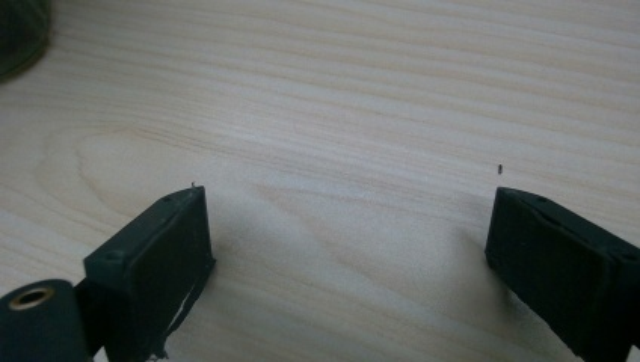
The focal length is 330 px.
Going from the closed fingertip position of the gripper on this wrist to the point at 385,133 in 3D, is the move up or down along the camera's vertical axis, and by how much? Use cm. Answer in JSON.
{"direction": "up", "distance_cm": 2.4}

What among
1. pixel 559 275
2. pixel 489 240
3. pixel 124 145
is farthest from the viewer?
pixel 124 145

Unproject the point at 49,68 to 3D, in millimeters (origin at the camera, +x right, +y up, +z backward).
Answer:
(-115, 48, -138)

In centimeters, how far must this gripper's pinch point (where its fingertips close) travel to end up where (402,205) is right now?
1.9

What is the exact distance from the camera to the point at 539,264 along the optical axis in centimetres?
7.1

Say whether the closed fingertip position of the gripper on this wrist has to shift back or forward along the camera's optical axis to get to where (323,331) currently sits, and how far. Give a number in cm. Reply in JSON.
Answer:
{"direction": "back", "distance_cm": 2.3}

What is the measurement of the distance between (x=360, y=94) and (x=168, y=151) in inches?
2.96

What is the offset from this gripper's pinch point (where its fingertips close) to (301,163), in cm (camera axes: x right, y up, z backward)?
(-1.5, 1.3, -0.2)

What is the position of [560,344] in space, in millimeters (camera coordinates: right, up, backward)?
(64, -44, -87)

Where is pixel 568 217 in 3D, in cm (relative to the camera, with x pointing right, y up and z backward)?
(5.3, -0.8, -6.9)

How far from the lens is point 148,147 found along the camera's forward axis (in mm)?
119

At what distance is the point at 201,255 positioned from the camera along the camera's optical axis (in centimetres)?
8.3

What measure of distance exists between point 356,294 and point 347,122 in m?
0.062

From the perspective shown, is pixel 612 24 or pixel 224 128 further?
pixel 612 24

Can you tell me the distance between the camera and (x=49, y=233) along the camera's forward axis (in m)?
0.103

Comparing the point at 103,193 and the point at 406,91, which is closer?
the point at 103,193

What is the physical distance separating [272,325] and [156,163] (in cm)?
6.9

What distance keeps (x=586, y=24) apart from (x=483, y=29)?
4.7 cm

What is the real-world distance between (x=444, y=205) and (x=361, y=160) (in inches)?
1.23

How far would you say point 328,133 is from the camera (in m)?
0.121

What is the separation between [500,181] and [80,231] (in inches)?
5.44

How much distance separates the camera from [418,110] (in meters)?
0.125

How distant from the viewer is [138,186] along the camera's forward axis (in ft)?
0.364

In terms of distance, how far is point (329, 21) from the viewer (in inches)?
5.94

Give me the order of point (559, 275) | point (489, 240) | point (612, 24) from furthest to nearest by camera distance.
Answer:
point (612, 24)
point (489, 240)
point (559, 275)

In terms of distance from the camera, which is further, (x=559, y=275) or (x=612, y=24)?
(x=612, y=24)

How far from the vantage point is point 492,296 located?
0.305 ft
